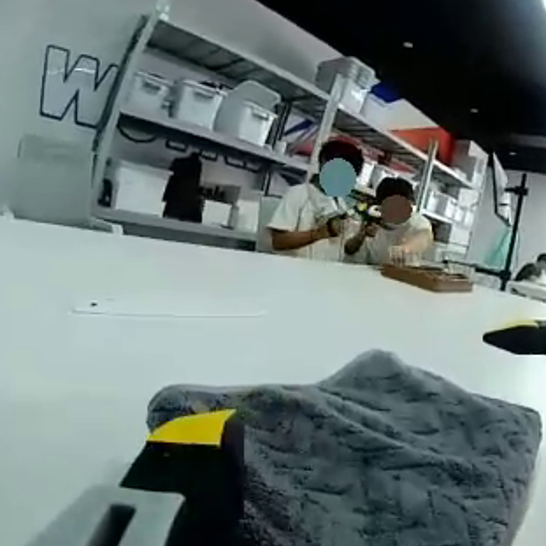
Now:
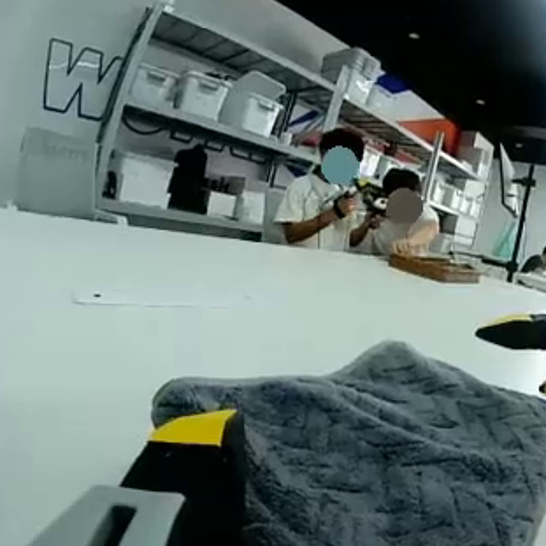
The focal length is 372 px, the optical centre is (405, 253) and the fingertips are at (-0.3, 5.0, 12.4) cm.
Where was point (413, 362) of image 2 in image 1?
[397, 371]
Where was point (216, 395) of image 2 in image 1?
[207, 402]
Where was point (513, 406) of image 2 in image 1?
[494, 414]
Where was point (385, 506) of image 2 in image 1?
[363, 507]
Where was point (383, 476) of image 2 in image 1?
[363, 479]
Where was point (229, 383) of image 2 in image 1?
[219, 390]
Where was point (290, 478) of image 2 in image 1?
[274, 479]
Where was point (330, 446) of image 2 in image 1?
[313, 450]
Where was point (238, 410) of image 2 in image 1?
[236, 411]
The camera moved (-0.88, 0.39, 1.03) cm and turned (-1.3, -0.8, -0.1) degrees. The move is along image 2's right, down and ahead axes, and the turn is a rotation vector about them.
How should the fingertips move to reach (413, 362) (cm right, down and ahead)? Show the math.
Match in image 1: (397, 371)
Lens distortion: small
With the camera's turn undone = (397, 371) rotated by (1.3, 0.8, 0.1) degrees = (402, 362)
Parallax in x = 402 - 413 = -11 px
Pixels from centre = 402 - 405 = -3 px
Depth = (focal length * move right - pixels from centre * move ahead) / parallax = (372 * (-0.88) - (-3) * 1.03) / (-11) = (-327.36 - (-3.09)) / (-11) = -324.27 / (-11) = 29.5 cm
Right of the camera ~ 0.7 cm
Down from the camera ~ 8.9 cm
Offset = (right, down, depth) - fingertips = (0.7, 8.9, 29.5) - (-0.3, 5.0, 12.4) = (1.0, 3.9, 17.1) cm
Between the fingers? no
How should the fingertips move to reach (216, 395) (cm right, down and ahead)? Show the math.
Match in image 1: (207, 402)
Lens distortion: too large to triangulate
Depth by eye ~ 15.9 cm
Right of the camera ~ -9.4 cm
Down from the camera ~ 7.1 cm
Offset = (right, down, depth) - fingertips = (-9.4, 7.1, 15.9) - (-0.3, 5.0, 12.4) = (-9.1, 2.1, 3.5) cm
Between the fingers? no
